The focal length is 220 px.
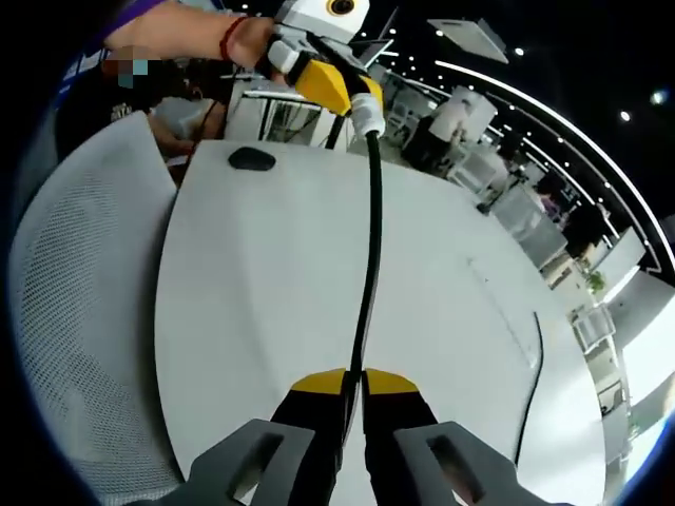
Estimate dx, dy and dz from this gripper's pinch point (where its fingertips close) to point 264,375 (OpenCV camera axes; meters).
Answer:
(-0.082, 0.045, 0.055)

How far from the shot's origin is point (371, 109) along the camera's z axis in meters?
0.10

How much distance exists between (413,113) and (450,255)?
456.0 cm

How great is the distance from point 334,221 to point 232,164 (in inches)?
9.65

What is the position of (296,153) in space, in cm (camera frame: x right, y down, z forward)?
(-12.9, -27.9, 51.3)

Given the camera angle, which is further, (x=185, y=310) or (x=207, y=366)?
(x=185, y=310)

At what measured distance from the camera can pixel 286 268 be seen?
275 mm

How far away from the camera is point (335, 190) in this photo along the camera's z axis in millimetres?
449

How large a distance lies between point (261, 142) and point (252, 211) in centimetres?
30.6

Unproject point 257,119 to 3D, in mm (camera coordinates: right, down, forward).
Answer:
(-674, -1078, 1335)

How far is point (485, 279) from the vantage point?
1.485 ft

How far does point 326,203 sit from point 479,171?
2598 mm

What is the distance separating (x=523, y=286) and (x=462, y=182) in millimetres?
2275

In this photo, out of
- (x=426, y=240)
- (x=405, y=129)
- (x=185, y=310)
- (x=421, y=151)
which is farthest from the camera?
(x=405, y=129)

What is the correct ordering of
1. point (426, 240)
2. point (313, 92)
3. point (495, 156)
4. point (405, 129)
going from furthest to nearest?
point (405, 129) > point (495, 156) > point (426, 240) > point (313, 92)

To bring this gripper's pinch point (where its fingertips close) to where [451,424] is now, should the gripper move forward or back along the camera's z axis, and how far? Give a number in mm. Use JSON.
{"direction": "back", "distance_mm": 75}

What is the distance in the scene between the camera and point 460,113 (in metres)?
2.52

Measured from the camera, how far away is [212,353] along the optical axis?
0.567 feet

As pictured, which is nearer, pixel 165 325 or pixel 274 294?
pixel 165 325

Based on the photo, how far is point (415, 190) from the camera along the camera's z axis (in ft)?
2.08

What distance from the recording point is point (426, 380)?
0.777 feet

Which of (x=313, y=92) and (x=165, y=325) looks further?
(x=165, y=325)

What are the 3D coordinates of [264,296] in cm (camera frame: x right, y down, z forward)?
(-9.3, 3.8, 23.7)

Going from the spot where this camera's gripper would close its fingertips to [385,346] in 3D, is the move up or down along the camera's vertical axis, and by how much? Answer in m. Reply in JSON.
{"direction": "down", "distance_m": 0.038}

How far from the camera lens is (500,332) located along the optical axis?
0.35 metres

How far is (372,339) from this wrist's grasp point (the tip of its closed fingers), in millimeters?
132

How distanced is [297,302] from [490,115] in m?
5.32
